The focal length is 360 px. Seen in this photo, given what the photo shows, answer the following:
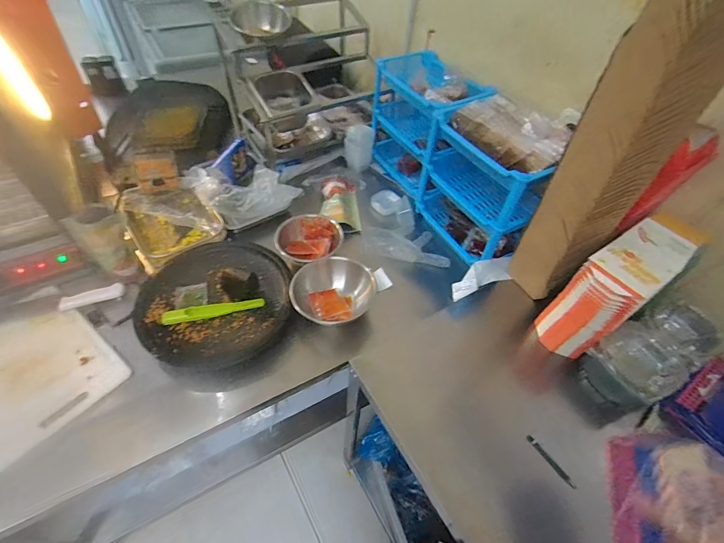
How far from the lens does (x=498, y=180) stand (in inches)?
30.41

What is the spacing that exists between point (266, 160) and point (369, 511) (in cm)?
122.0

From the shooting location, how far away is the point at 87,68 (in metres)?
1.347

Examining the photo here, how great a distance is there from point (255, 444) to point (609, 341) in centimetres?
112.6

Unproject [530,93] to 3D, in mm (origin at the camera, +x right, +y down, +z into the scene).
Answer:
(461, -485, 989)

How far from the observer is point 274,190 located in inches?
40.11

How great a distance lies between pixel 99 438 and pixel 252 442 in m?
0.633

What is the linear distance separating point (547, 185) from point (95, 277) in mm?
1067

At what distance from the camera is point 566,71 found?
2.748ft

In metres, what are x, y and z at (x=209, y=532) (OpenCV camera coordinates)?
(-0.519, 0.887, 1.233)

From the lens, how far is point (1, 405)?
68.6cm

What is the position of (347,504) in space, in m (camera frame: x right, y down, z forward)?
(-0.050, 0.812, 1.266)

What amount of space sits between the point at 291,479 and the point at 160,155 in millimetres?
1161

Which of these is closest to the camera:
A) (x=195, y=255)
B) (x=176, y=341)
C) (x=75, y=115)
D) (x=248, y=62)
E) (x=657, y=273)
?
(x=657, y=273)

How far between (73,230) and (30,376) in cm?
30.6

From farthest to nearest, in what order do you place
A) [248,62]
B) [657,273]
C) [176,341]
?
1. [248,62]
2. [176,341]
3. [657,273]

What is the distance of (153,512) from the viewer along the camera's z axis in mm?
1192

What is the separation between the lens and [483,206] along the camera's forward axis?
2.800 feet

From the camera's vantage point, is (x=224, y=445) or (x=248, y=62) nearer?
(x=248, y=62)

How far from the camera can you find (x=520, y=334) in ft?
2.992

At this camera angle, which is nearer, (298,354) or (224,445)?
(298,354)

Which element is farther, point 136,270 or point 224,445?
point 224,445

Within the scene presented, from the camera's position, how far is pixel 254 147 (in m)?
1.216
